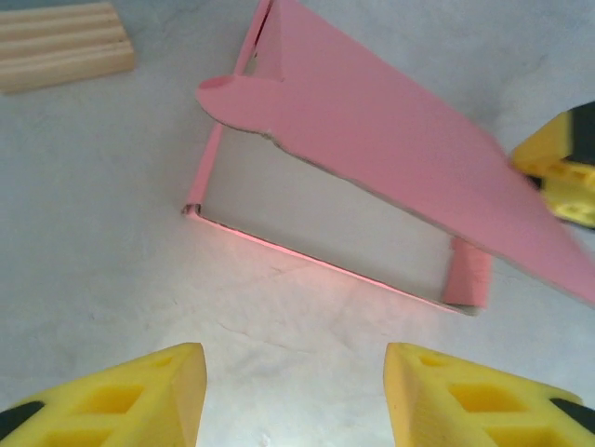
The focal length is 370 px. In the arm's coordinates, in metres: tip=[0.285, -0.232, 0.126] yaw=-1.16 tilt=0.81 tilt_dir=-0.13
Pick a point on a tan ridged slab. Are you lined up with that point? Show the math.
Tan ridged slab: at (60, 47)
Spot straight below the gripper: (192, 334)
Gap right in the picture ≈ -0.072 m
Gap up in the picture ≈ 0.128 m
Picture right, in the arm's axes = (cos(yaw), sin(yaw)) = (cos(-1.16), sin(-1.16)) = (0.399, -0.917)
Picture up, in the arm's axes = (-sin(yaw), cos(yaw)) = (0.917, 0.399)
Move = gap right × picture right + gap up × picture up = -0.072 × (0.399, -0.917) + 0.128 × (0.917, 0.399) = (0.089, 0.117) m
New position = tip + move = (0.285, -0.232) + (0.089, 0.117) = (0.374, -0.115) m
Distance to move = √(0.089² + 0.117²) = 0.147 m
Lined up (within 0.02 m)? 0.147 ≥ 0.02, so no
